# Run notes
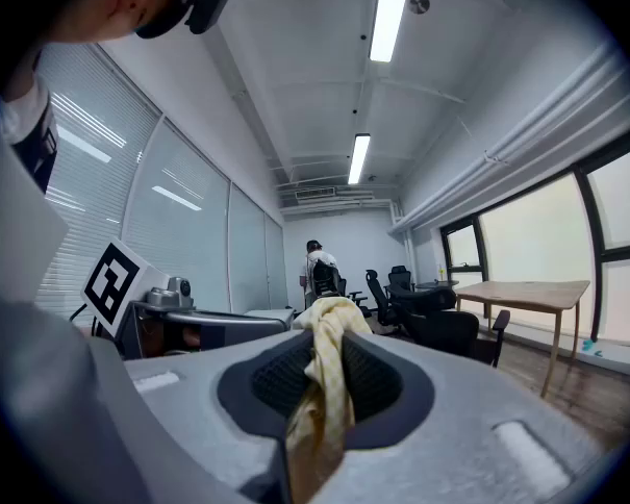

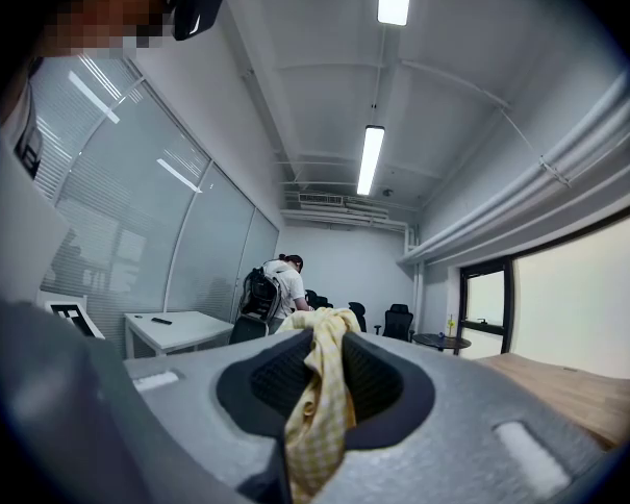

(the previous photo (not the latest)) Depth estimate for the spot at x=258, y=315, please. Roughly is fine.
6 ft, roughly.
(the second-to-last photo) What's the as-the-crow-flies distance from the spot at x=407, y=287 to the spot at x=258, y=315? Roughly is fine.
About 11 ft, straight-line.
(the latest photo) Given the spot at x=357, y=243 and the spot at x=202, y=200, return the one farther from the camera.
The spot at x=357, y=243 is deeper.
